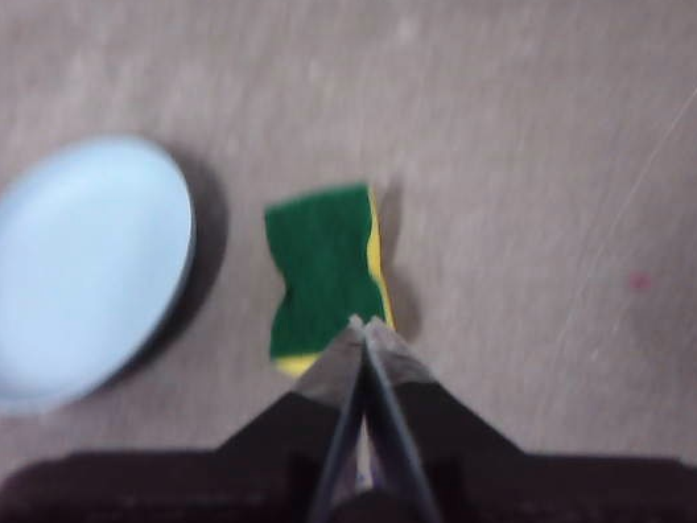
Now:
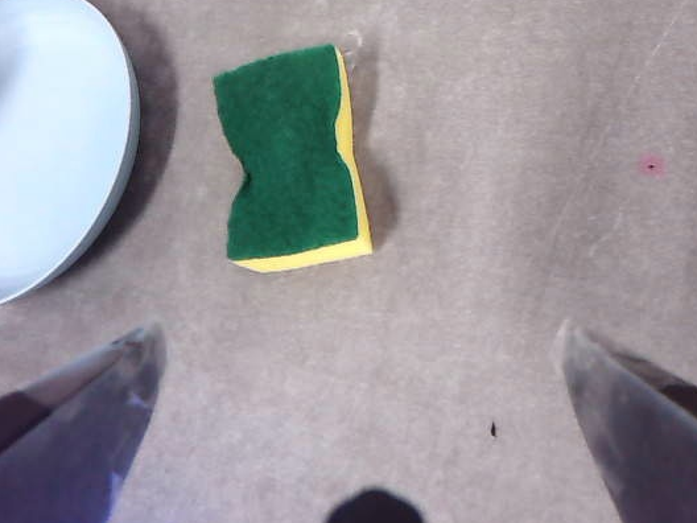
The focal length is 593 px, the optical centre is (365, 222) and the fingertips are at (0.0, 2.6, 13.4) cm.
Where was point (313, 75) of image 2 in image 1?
[348, 210]
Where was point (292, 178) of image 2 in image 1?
[329, 293]
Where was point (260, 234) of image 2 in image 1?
[301, 339]
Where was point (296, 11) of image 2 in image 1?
[333, 158]
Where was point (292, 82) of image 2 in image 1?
[330, 215]
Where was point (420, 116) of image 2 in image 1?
[439, 242]
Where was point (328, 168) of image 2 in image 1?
[360, 285]
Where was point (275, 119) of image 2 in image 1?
[315, 245]
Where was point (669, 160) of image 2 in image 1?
[654, 278]
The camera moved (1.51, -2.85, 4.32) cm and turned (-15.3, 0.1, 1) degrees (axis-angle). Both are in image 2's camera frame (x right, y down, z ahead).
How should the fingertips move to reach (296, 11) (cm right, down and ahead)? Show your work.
Same point in image 1: (333, 158)
Lens distortion: small
Without the rotation = (333, 158) rotated by (15.3, -0.1, -1) degrees = (327, -10)
Shift in x = 327 − 296 = 31 px
Pixels from centre = 327 − 365 = -38 px
Depth = (focal length × move right − pixels from centre × move ahead) / shift = (593 × 1.51 − (-38) × 4.32) / 31 = (895.43 − (-164.16)) / 31 = 1059.59 / 31 = 34.2 cm
Right of the camera = (x − centre x) × depth / focal length = (296 − 365) × 34.2 / 593 = -4.0 cm
Down from the camera = (y − centre y) × depth / focal length = (11 − 222) × 34.2 / 593 = -12.2 cm
From the fingertips = (right, down, depth) − fingertips = (-4.0, -12.2, 34.2) − (0.0, 2.6, 13.4) = (-4.0, -14.8, 20.8) cm
Is that point where the fingertips would close? no
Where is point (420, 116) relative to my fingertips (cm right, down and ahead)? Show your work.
Same point in image 1: (439, 242)
Lens distortion: small
Without the rotation = (439, 242) rotated by (15.3, -0.1, -1) degrees = (439, 80)
Shift in y = 80 − 116 = -36 px
Pixels from centre = 80 − 222 = -142 px
Depth = (focal length × move down − pixels from centre × move ahead) / shift = (593 × (-2.85) − (-142) × 4.32) / (-36) = (-1690.05 − (-613.44)) / (-36) = -1076.61 / (-36) = 29.9 cm
Right of the camera = (x − centre x) × depth / focal length = (420 − 365) × 29.9 / 593 = 2.8 cm
Down from the camera = (y − centre y) × depth / focal length = (116 − 222) × 29.9 / 593 = -5.3 cm
From the fingertips = (right, down, depth) − fingertips = (2.8, -5.3, 29.9) − (0.0, 2.6, 13.4) = (2.8, -7.9, 16.5) cm
Is that point where the fingertips would close? no
